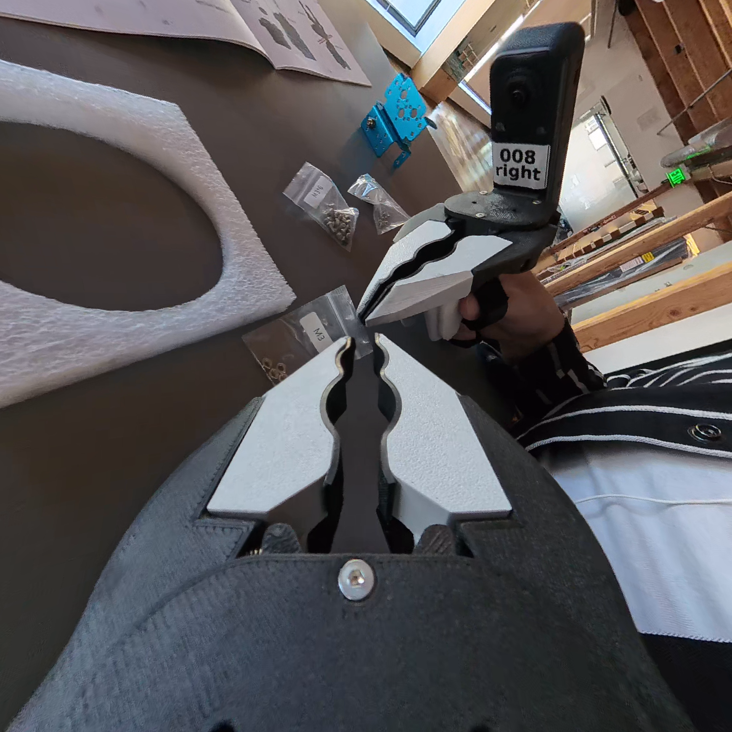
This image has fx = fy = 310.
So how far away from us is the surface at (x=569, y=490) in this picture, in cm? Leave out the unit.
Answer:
19.7
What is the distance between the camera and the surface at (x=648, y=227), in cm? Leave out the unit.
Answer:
443.5
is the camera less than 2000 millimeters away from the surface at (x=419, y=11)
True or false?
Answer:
False.
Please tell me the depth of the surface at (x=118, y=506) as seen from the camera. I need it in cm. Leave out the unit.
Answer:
9.9
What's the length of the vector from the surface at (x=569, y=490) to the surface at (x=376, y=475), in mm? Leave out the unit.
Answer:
128
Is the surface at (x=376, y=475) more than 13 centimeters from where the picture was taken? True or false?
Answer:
True.
